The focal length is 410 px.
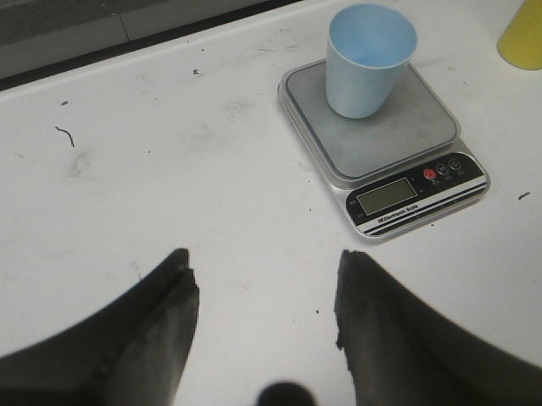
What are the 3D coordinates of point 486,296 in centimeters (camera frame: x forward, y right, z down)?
(36.5, 18.7, 9.8)

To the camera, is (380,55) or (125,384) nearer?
(125,384)

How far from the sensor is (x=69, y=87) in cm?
46.9

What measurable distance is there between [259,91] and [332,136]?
0.119m

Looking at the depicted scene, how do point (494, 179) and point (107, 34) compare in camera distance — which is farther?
point (107, 34)

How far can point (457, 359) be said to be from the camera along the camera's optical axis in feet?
0.226

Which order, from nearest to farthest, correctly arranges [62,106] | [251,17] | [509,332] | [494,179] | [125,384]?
[125,384] → [509,332] → [494,179] → [62,106] → [251,17]

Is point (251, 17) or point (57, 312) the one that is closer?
point (57, 312)

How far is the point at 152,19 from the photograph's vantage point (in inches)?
18.99

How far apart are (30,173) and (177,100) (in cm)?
16.6

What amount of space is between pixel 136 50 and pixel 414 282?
40.1cm

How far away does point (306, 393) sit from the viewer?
1.072ft

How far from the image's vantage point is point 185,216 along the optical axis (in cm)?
39.7

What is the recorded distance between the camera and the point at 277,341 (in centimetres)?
34.5

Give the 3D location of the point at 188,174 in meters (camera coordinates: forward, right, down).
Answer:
(0.419, -0.084, -0.010)

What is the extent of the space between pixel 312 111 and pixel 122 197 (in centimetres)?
20.5

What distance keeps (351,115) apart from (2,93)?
38.2 cm

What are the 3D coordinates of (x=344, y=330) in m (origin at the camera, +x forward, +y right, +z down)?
(0.116, 0.020, 0.041)

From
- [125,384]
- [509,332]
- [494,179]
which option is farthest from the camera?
[494,179]

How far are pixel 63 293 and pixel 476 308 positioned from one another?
1.167 ft

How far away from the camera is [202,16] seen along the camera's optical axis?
0.514 metres

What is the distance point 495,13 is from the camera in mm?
543

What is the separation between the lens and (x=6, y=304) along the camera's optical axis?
355 millimetres
